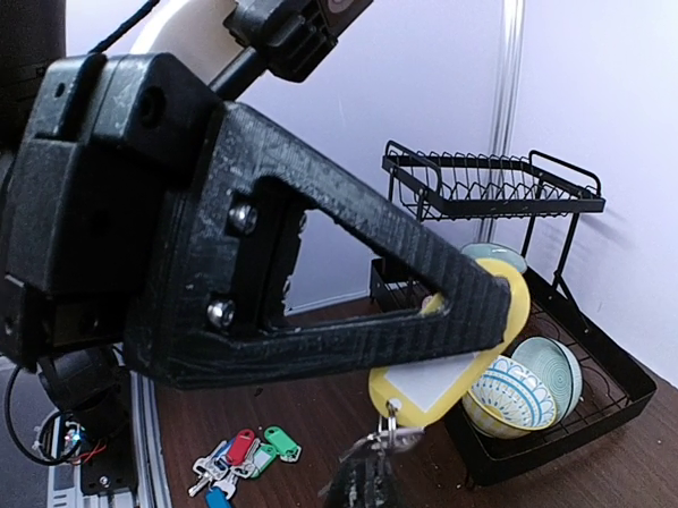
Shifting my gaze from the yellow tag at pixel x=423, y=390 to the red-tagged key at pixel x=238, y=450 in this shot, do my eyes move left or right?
left
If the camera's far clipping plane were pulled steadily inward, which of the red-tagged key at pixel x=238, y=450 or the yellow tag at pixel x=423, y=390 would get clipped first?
the red-tagged key
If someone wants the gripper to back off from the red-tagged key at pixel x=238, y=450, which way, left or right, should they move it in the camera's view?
right
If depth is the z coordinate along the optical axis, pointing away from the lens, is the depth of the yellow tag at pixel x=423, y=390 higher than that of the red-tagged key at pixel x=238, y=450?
no
